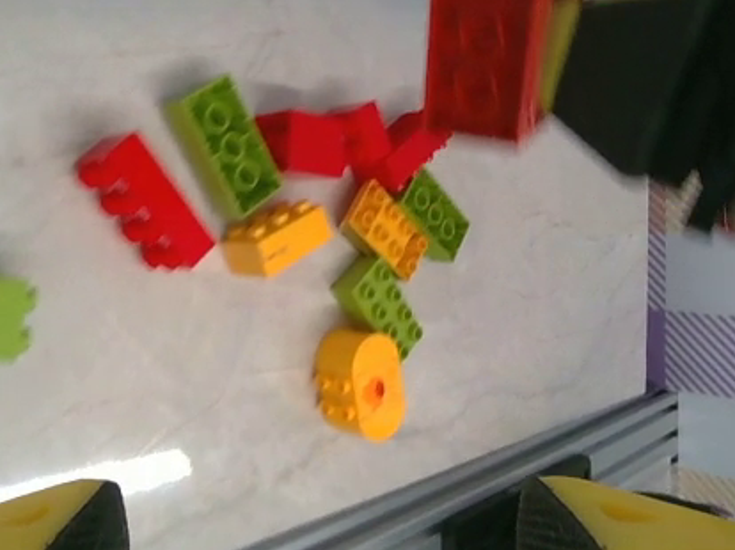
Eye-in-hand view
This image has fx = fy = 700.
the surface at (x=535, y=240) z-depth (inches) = 22.6
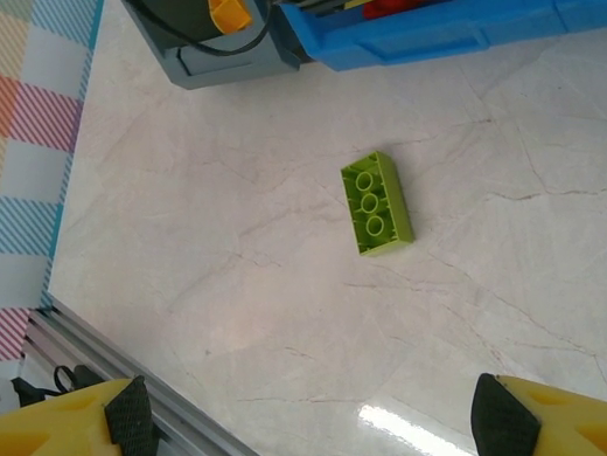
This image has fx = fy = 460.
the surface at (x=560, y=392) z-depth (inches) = 3.2
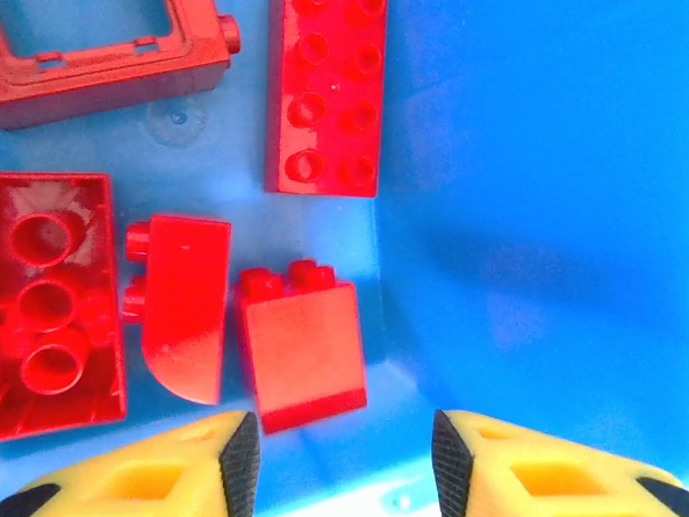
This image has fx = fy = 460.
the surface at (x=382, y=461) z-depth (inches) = 5.0
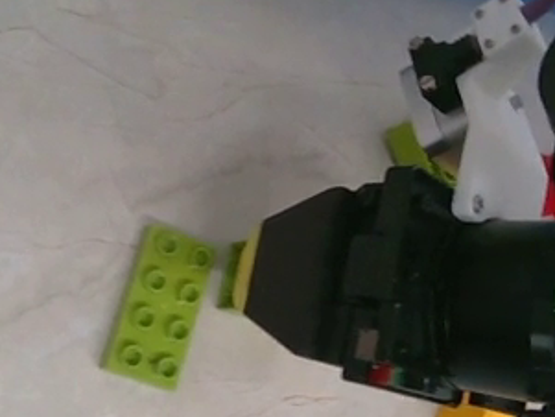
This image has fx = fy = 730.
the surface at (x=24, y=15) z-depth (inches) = 11.6
